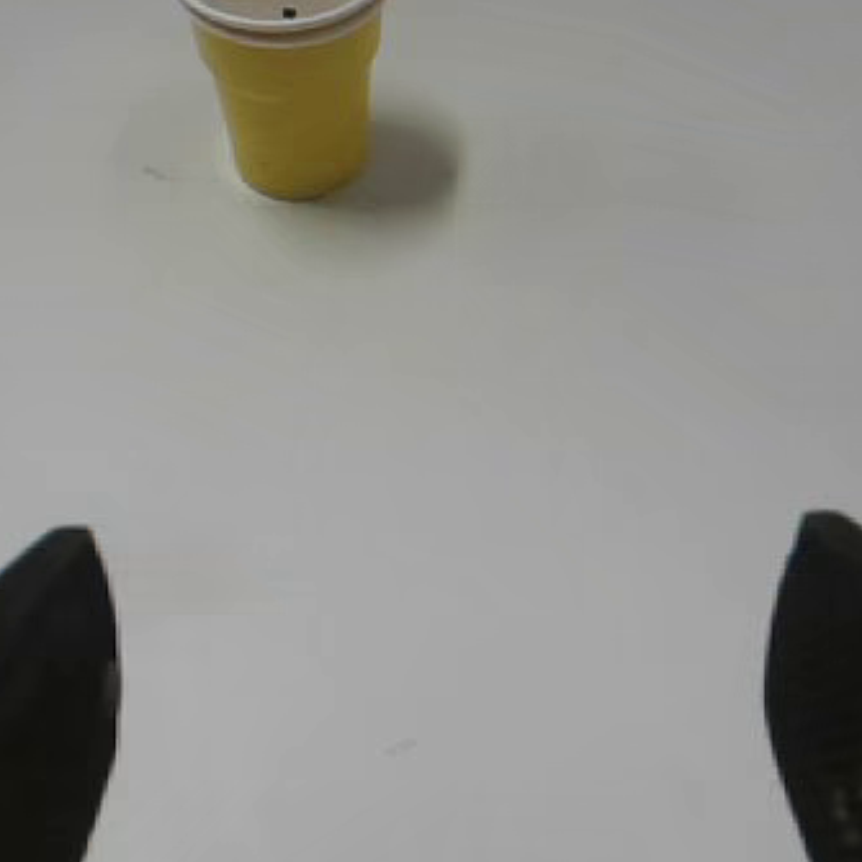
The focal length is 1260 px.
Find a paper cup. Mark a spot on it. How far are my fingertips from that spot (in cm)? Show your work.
Where the fingertips would meet: at (451, 627), depth ≈ 12.1 cm
Paper cup: at (284, 42), depth ≈ 38.1 cm
Forward = object depth - fingertip depth = 38.1 - 12.1 = 26.0 cm
Right of the fingertips ≈ -5.3 cm
Down from the fingertips ≈ -12.2 cm
Straight-line distance = √(forward² + right² + down²) = √(26.0² + (-5.3)² + (-12.2)²) = 29.2 cm
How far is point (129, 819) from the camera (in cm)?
31.4
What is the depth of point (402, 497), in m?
0.371
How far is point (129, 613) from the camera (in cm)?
34.7
